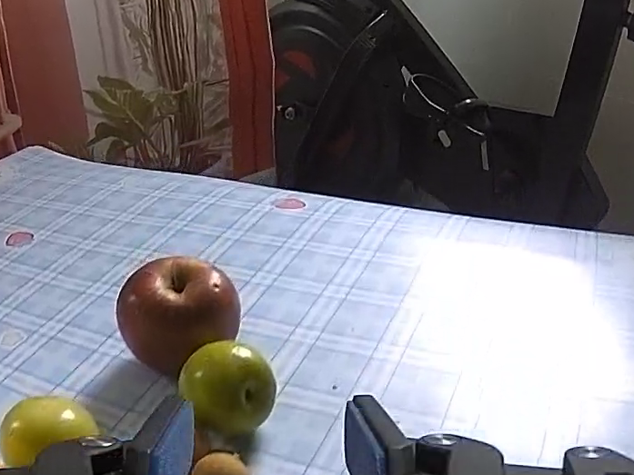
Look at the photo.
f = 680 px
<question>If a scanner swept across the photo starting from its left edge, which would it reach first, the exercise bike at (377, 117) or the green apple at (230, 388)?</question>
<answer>The green apple</answer>
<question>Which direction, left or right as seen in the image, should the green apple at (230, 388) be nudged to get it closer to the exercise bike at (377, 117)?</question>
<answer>Right</answer>
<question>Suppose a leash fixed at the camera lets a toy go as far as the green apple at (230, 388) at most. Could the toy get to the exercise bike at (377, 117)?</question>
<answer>No</answer>
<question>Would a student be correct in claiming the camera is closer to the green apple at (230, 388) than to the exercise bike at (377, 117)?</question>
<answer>Yes</answer>
